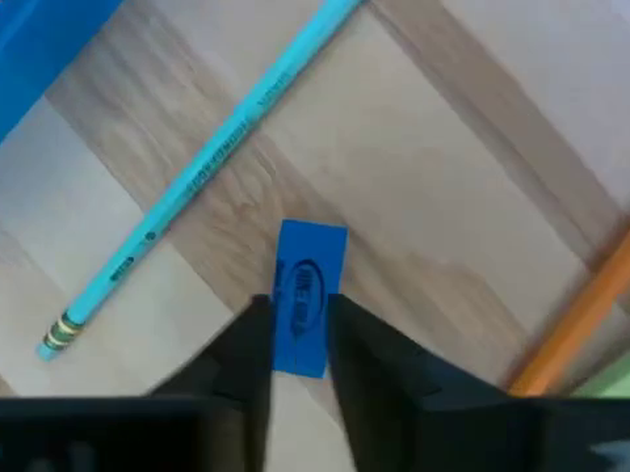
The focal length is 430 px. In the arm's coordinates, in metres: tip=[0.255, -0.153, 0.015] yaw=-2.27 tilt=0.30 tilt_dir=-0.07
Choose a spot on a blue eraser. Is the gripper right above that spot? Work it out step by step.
Blue eraser: pixel (303, 298)
Where the gripper would land: (302, 299)
Gap right in the image ~ 0.000 m
Gap up in the image ~ 0.000 m
Image right, in the arm's axes = (cos(yaw), sin(yaw)) = (cos(-2.27), sin(-2.27)) = (-0.644, -0.765)
Image up, in the arm's axes = (-sin(yaw), cos(yaw)) = (0.765, -0.644)
Move = gap right * image right + gap up * image up = 0.000 * (-0.644, -0.765) + 0.000 * (0.765, -0.644) = (0.000, 0.000) m
Target = tip + move = (0.255, -0.153) + (0.000, 0.000) = (0.255, -0.153) m
Distance to move = sqrt(0.000**2 + 0.000**2) = 0.000 m
Lined up (within 0.02 m)? 0.000 < 0.02, so yes
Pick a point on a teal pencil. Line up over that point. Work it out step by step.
Teal pencil: pixel (202, 176)
Where the gripper would land: (302, 299)
Gap right in the image ~ -0.032 m
Gap up in the image ~ 0.036 m
Image right, in the arm's axes = (cos(yaw), sin(yaw)) = (cos(-2.27), sin(-2.27)) = (-0.644, -0.765)
Image up, in the arm's axes = (-sin(yaw), cos(yaw)) = (0.765, -0.644)
Move = gap right * image right + gap up * image up = -0.032 * (-0.644, -0.765) + 0.036 * (0.765, -0.644) = (0.048, 0.001) m
Target = tip + move = (0.255, -0.153) + (0.048, 0.001) = (0.303, -0.152) m
Distance to move = sqrt(0.048**2 + 0.001**2) = 0.048 m
Lined up to begin with (within 0.02 m)? 0.048 >= 0.02, so no
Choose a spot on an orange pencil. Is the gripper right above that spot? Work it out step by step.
Orange pencil: pixel (605, 287)
Where the gripper would land: (302, 299)
Gap right in the image ~ 0.084 m
Gap up in the image ~ 0.004 m
Image right, in the arm's axes = (cos(yaw), sin(yaw)) = (cos(-2.27), sin(-2.27)) = (-0.644, -0.765)
Image up, in the arm's axes = (-sin(yaw), cos(yaw)) = (0.765, -0.644)
Move = gap right * image right + gap up * image up = 0.084 * (-0.644, -0.765) + 0.004 * (0.765, -0.644) = (-0.051, -0.067) m
Target = tip + move = (0.255, -0.153) + (-0.051, -0.067) = (0.204, -0.220) m
Distance to move = sqrt((-0.051)**2 + (-0.067)**2) = 0.084 m
Lined up (within 0.02 m)? 0.084 >= 0.02, so no
